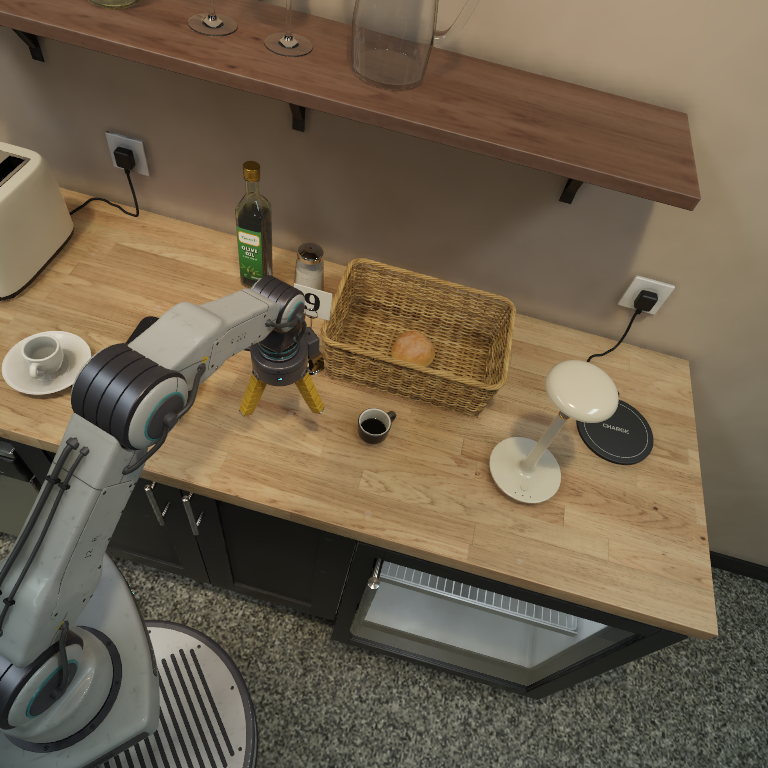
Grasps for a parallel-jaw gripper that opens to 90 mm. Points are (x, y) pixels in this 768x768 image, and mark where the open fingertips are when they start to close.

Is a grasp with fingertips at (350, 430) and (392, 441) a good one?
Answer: Yes

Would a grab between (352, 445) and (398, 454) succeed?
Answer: No

